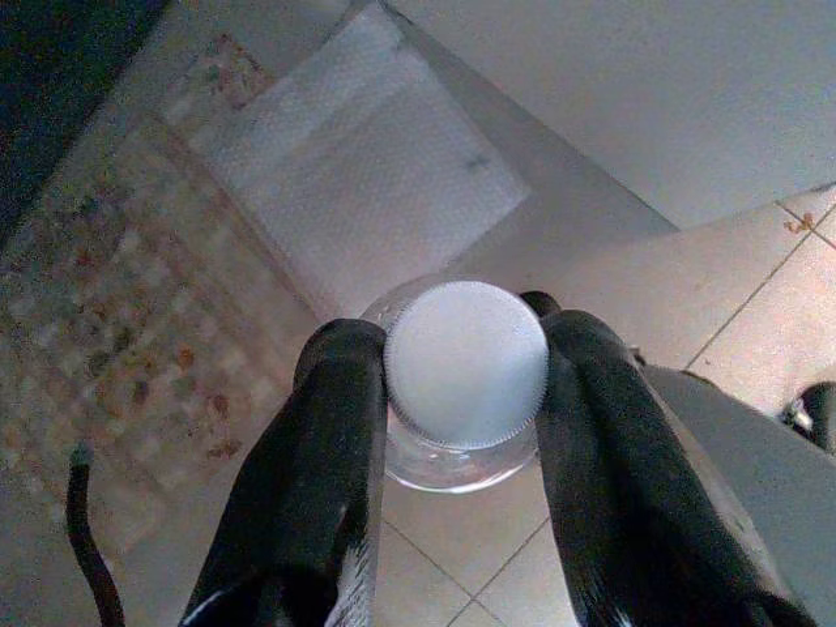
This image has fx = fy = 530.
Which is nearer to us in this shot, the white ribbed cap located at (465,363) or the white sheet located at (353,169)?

The white ribbed cap is the nearer one.

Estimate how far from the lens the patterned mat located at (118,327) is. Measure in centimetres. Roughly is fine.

69 cm.

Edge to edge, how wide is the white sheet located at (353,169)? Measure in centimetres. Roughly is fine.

28 cm

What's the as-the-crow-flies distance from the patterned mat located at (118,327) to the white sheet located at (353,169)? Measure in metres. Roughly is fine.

It comes to 0.37 m.

